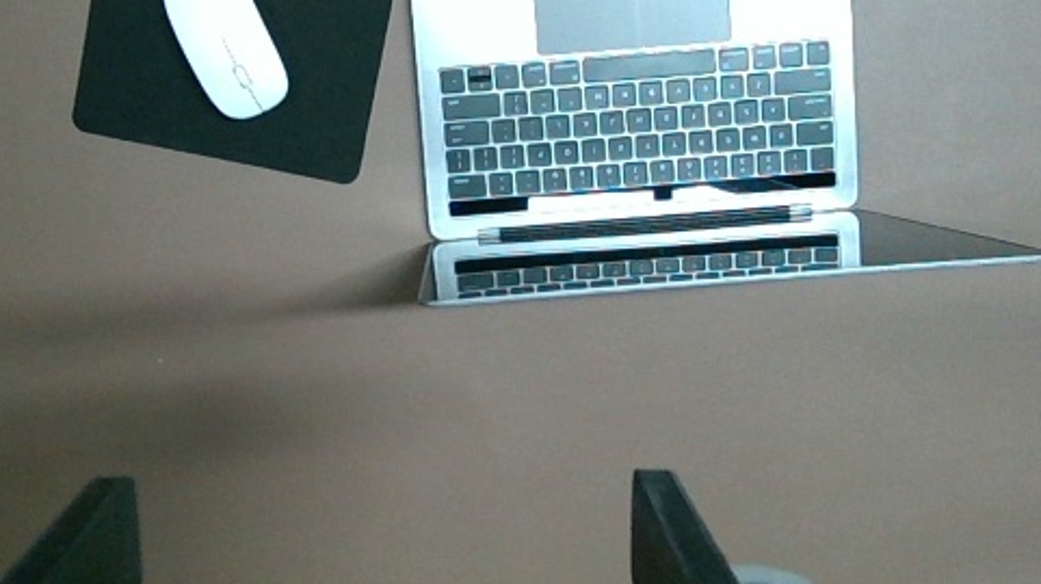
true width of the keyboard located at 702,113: 92 millimetres
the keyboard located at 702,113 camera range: 582 millimetres
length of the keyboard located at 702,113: 269 millimetres
